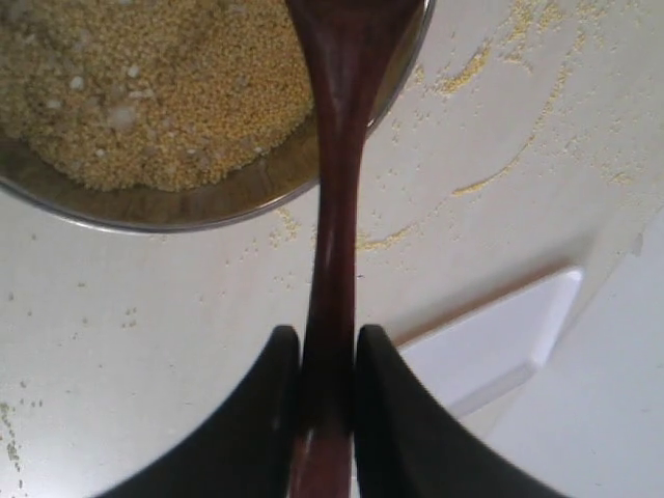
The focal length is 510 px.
The camera sees the point at (x=408, y=280) at a depth of 0.37 meters.
Of the point at (x=614, y=374) and the point at (x=525, y=466), the lower depth value goes to the point at (x=614, y=374).
Seen from the camera, the point at (x=117, y=365) lies at a depth of 0.28 meters.
The depth at the point at (x=176, y=72) is 0.16 meters.
The range from the camera to the point at (x=275, y=315) is 0.32 meters.
The range from the camera to the point at (x=455, y=472) is 0.06 meters.
